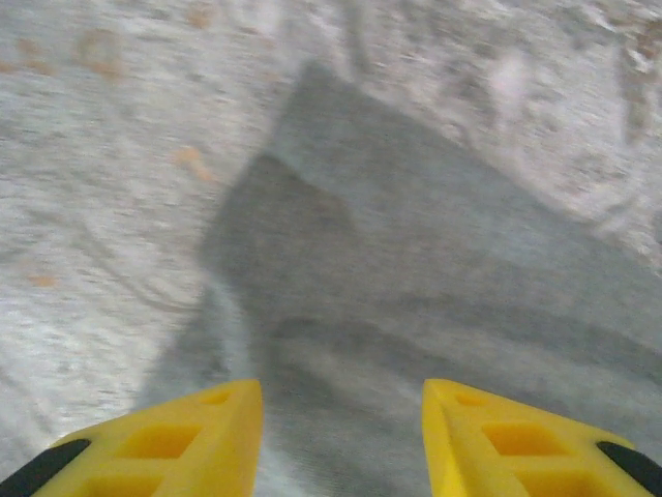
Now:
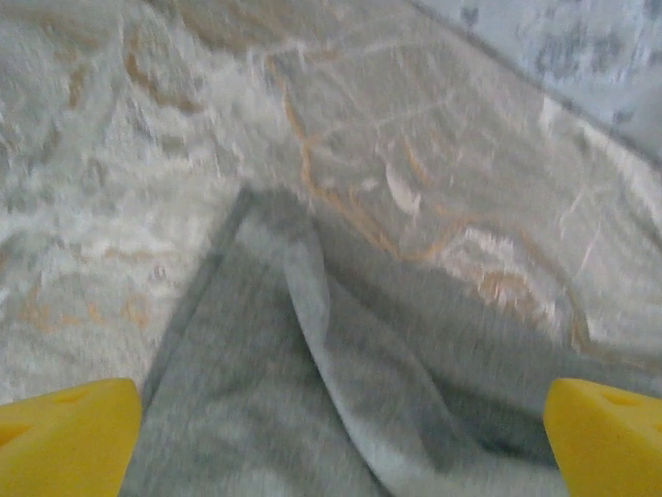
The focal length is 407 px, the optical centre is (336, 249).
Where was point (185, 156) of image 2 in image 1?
out of view
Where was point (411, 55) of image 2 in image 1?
out of view
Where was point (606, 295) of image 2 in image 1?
out of view
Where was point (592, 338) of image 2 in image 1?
out of view
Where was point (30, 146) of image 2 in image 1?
out of view
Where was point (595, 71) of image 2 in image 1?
out of view
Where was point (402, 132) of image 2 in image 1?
out of view
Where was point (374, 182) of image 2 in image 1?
out of view
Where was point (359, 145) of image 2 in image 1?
out of view
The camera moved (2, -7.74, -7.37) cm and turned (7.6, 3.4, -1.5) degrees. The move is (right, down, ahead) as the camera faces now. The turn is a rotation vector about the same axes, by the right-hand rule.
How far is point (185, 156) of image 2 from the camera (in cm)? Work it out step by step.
Match in image 1: out of view, so can't triangulate
Estimated depth ≈ 20.8 cm
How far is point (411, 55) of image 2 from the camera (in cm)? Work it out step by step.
Match in image 1: out of view, so can't triangulate
Estimated depth ≈ 23.3 cm
